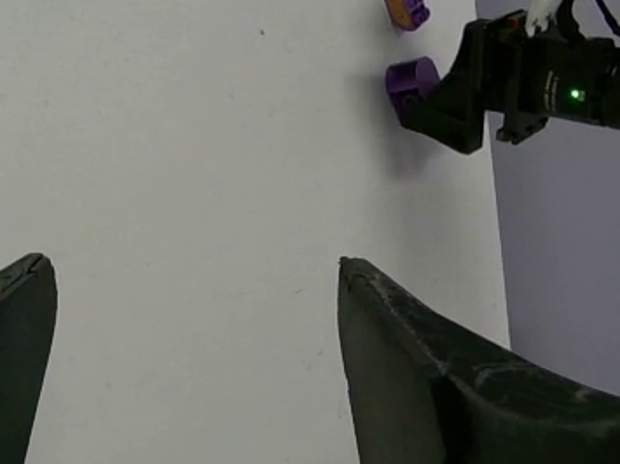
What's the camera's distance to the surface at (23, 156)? 34cm.
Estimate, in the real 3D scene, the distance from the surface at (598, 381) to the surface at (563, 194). 21cm.
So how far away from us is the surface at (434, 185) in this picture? 67cm.
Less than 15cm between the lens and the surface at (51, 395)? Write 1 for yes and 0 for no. 0
